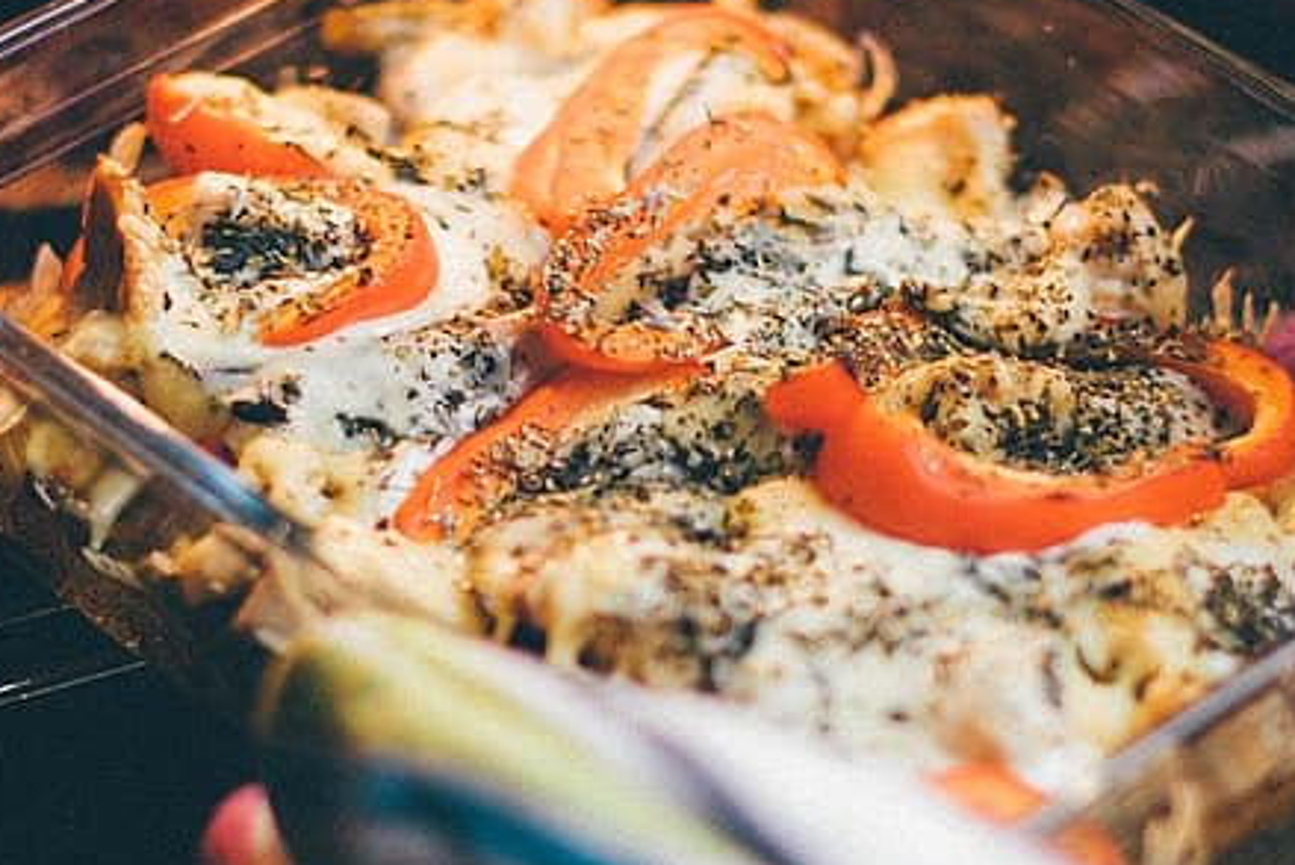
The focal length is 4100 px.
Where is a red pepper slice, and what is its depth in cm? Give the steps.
Pixel: (969, 485)
Endpoints: (768, 414), (1187, 521)
Size in pixels = sqrt((1187 - 768)^2 + (521 - 414)^2) = 432 px
Real size: about 6.7 cm
Distance = focal length * real size / size in pixels = 4100 * 6.7 / 432 = 63.6 cm
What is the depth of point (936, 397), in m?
0.649
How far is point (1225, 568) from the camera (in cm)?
62.4
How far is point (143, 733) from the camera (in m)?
0.761
